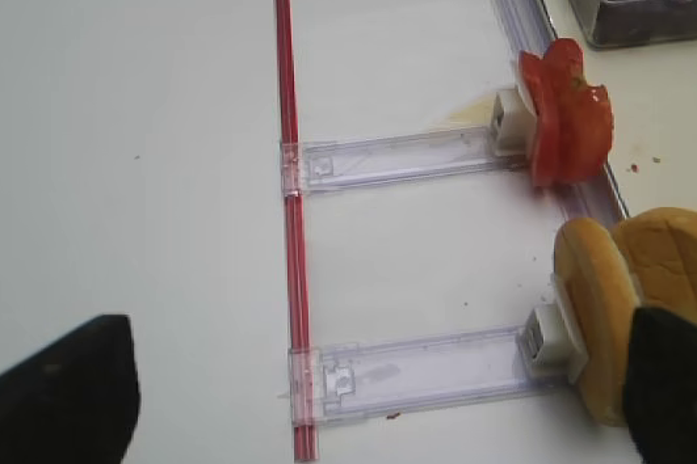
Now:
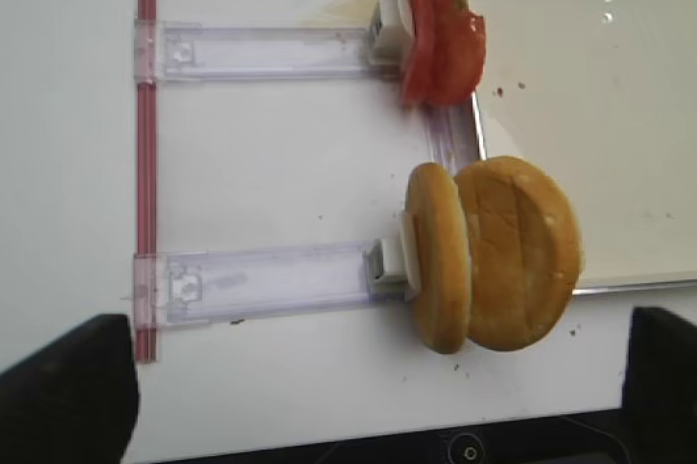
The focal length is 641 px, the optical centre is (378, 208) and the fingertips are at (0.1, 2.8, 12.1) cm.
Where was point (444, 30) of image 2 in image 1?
[566, 110]
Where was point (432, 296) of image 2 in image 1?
[602, 351]
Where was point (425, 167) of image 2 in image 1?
[571, 222]
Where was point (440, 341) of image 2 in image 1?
[621, 397]
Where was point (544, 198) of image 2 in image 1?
out of view
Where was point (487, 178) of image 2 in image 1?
[639, 231]
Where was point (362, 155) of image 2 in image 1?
[500, 240]
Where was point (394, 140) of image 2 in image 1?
[529, 224]
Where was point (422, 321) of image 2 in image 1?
[593, 395]
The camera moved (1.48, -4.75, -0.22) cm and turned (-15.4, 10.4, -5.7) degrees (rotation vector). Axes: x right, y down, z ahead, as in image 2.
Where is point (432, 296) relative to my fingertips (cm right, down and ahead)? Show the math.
Same point in image 1: (602, 351)
Lens distortion: small
With the camera's turn undone = (602, 351) rotated by (15.4, -10.4, 5.7) degrees = (468, 188)
Shift in y = 188 - 296 = -108 px
Pixels from centre = 188 - 208 = -20 px
Depth = (focal length × move down - pixels from centre × move ahead) / shift = (641 × (-4.75) - (-20) × (-0.22)) / (-108) = (-3044.75 - 4.4) / (-108) = -3049.15 / (-108) = 28.2 cm
Right of the camera = (x - centre x) × depth / focal length = (432 - 378) × 28.2 / 641 = 2.4 cm
Down from the camera = (y - centre y) × depth / focal length = (296 - 208) × 28.2 / 641 = 3.9 cm
Offset = (right, down, depth) - fingertips = (2.4, 3.9, 28.2) - (0.1, 2.8, 12.1) = (2.3, 1.1, 16.1) cm
Would the fingertips close on that exact spot? no
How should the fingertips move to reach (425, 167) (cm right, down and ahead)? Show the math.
Same point in image 1: (571, 222)
Lens distortion: small
With the camera's turn undone = (571, 222) rotated by (15.4, -10.4, 5.7) degrees = (459, 62)
Shift in y = 62 - 167 = -105 px
Pixels from centre = 62 - 208 = -146 px
Depth = (focal length × move down - pixels from centre × move ahead) / shift = (641 × (-4.75) - (-146) × (-0.22)) / (-105) = (-3044.75 - 32.12) / (-105) = -3076.87 / (-105) = 29.3 cm
Right of the camera = (x - centre x) × depth / focal length = (425 - 378) × 29.3 / 641 = 2.1 cm
Down from the camera = (y - centre y) × depth / focal length = (167 - 208) × 29.3 / 641 = -1.9 cm
Offset = (right, down, depth) - fingertips = (2.1, -1.9, 29.3) - (0.1, 2.8, 12.1) = (2.0, -4.7, 17.2) cm
Would the fingertips close on that exact spot? no
